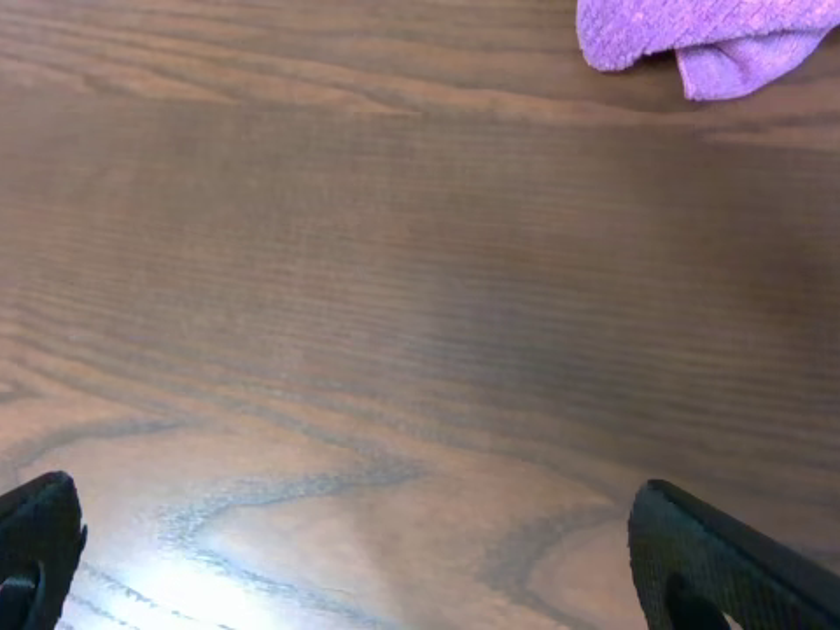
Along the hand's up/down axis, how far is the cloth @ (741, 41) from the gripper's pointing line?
Up 3.1 in
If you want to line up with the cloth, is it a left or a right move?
Right
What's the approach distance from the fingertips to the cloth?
8.6 in
